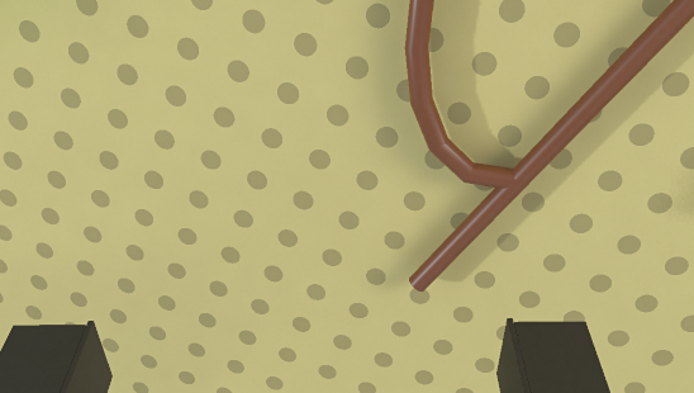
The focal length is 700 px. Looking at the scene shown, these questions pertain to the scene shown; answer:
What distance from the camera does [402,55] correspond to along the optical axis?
0.18 m

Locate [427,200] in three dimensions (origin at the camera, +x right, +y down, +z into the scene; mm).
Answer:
(22, 1, 195)

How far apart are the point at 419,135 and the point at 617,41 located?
53mm

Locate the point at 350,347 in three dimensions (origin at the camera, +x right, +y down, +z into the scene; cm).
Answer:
(0.1, 4.9, 22.5)

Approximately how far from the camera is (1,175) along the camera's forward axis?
0.722 feet

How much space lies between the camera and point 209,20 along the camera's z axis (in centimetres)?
18.3

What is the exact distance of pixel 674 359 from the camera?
8.01 inches

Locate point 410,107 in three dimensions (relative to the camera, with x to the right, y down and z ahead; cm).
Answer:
(1.7, -2.3, 18.3)

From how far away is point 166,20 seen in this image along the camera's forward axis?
7.31 inches

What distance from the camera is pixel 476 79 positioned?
176mm

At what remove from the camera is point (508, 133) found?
181 millimetres

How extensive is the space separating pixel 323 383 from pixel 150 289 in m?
0.07

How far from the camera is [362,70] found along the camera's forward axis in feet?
0.59

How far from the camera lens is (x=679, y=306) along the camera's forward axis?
0.639 feet
